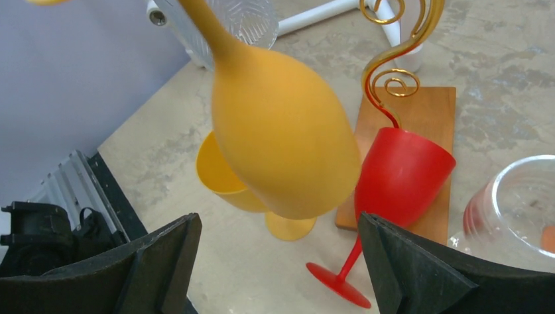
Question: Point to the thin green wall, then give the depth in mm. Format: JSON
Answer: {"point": null, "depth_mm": null}

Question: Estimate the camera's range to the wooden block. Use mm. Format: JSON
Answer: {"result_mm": 375}

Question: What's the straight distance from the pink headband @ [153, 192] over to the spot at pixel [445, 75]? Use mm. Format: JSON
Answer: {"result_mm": null}

